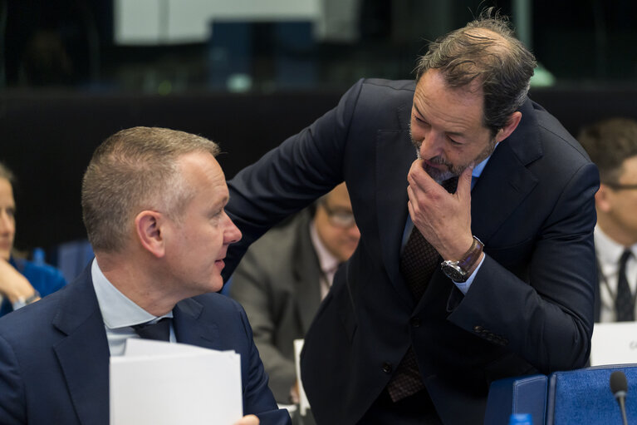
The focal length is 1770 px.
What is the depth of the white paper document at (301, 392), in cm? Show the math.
Edges: (298, 339), (305, 415)
Physical span ≈ 24.8 cm
Apparent span = sqrt((305 - 298)^2 + (415 - 339)^2) = 76 px
Depth = focal length * physical span / apparent span = 1770 * 24.8 / 76 = 577.6 cm
